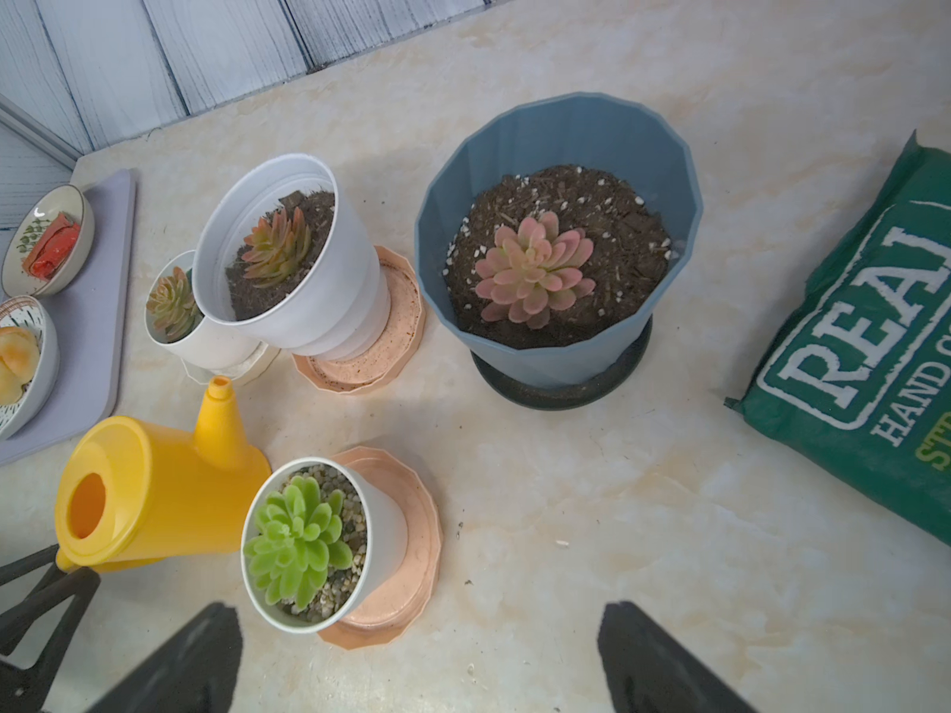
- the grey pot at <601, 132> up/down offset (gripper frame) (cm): up by 10.4
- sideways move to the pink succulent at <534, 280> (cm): right by 5.8
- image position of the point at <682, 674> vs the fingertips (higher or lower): lower
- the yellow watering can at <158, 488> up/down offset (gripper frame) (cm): down by 8.4
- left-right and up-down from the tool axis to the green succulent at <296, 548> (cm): left by 6.7; down by 8.2
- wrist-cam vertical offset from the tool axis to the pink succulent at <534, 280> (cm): up by 3.9
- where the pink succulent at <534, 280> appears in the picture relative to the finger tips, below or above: above
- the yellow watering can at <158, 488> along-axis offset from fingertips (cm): 13.6
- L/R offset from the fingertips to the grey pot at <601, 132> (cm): right by 9.4
